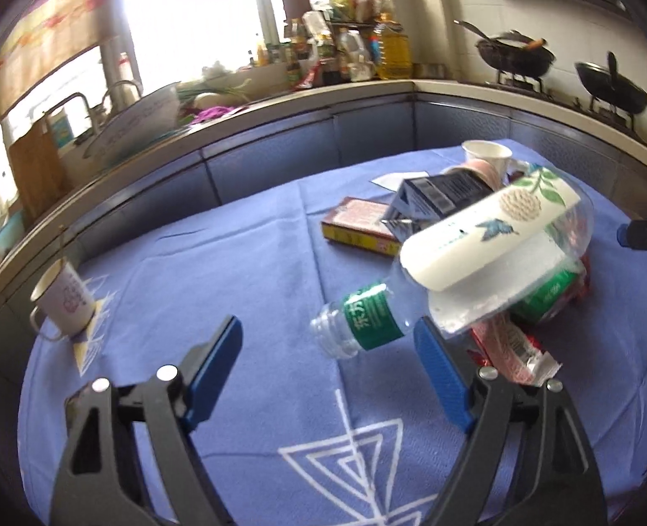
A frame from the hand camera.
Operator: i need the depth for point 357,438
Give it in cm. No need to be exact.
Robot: 13 centimetres
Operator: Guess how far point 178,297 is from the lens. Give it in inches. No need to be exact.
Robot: 10 inches
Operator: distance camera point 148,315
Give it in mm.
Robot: 238 millimetres
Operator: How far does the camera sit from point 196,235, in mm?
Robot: 349 millimetres
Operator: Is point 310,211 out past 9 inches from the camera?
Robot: yes
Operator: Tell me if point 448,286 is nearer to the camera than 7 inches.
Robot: yes
